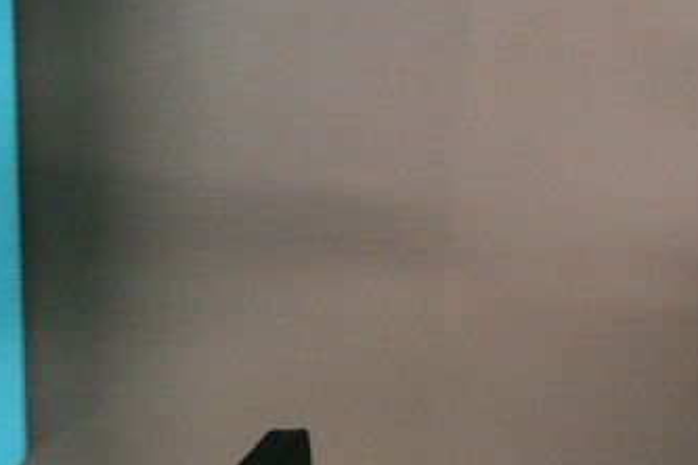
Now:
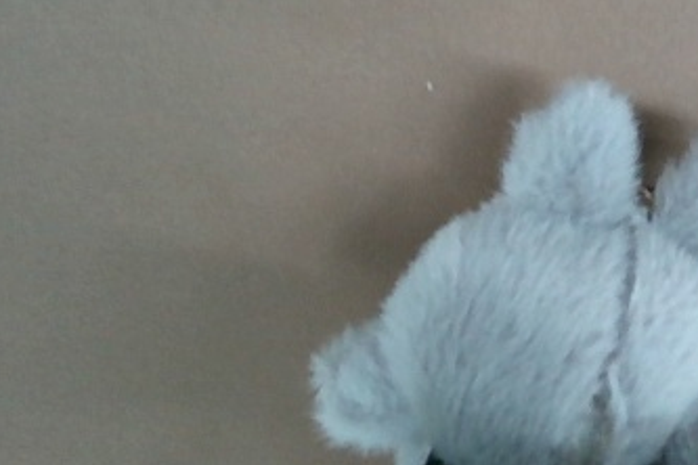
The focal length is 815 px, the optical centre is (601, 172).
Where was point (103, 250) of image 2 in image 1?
out of view
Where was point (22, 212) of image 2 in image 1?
out of view
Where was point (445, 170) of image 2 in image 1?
out of view
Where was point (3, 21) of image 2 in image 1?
out of view
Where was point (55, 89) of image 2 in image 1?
out of view
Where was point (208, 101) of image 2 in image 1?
out of view
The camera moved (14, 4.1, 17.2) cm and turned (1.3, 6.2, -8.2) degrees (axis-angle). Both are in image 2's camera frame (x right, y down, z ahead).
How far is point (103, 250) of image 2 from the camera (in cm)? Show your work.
Match in image 1: out of view, so can't triangulate
Depth ≈ 16.8 cm
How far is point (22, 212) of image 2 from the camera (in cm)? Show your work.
Match in image 1: out of view, so can't triangulate
Depth ≈ 16.5 cm
